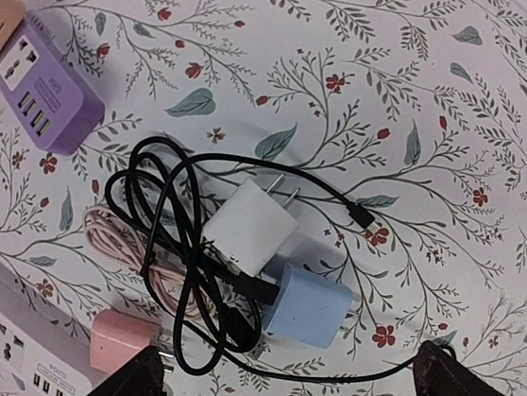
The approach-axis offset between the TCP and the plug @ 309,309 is 7.1 centimetres.
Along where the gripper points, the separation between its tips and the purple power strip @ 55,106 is 11.4 centimetres.
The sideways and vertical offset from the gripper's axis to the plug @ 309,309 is 1.3 centimetres to the right and 4.5 centimetres down.
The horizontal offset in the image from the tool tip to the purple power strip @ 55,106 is 14.9 centimetres to the left.
